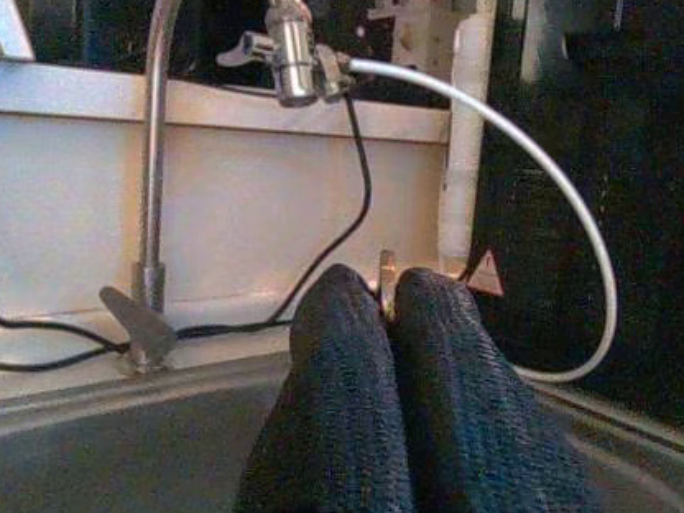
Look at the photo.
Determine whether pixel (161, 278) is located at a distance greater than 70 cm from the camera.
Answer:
No.
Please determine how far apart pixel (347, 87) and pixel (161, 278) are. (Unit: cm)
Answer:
23.6 cm.
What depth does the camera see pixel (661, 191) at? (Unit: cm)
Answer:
49.8 cm.
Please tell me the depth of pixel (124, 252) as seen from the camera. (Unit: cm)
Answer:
56.7 cm.
